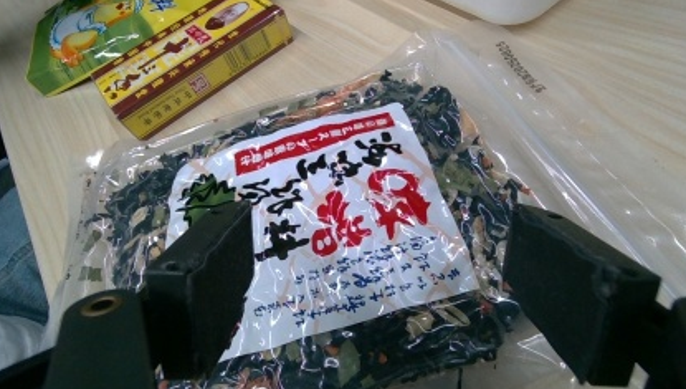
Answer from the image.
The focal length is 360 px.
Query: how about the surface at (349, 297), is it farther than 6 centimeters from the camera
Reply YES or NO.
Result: YES.
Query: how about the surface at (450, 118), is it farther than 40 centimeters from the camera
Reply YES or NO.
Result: NO.
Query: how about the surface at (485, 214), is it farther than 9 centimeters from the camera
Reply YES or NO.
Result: YES.
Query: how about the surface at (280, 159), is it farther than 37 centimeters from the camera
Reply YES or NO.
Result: NO.
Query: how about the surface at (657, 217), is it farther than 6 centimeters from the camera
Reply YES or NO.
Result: YES.
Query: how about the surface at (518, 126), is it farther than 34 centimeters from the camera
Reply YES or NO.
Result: NO.
